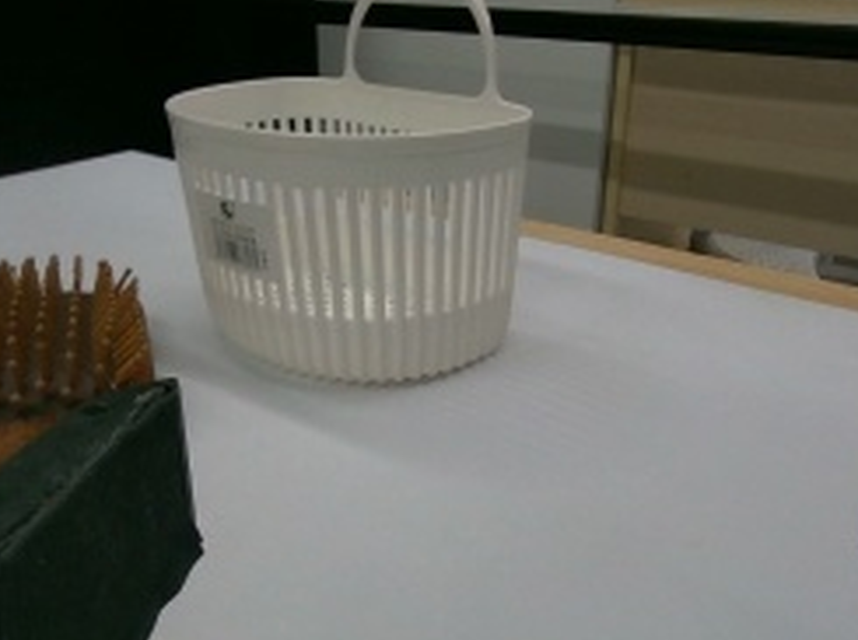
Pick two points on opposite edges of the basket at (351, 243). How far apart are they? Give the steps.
True span ~ 13.9 cm
Edge pixels: (187, 214), (527, 146)
Span in the image = sqrt((527 - 187)**2 + (214 - 146)**2) = 347 px
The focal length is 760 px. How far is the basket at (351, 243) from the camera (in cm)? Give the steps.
Distance = focal length * true span / span in the image = 760 * 13.9 / 347 = 30.4 cm
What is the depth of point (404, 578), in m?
0.213
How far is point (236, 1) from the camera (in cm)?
135.1
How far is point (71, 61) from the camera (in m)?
1.069
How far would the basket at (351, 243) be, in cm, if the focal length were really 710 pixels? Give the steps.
Distance = focal length * true span / span in the image = 710 * 13.9 / 347 = 28.4 cm
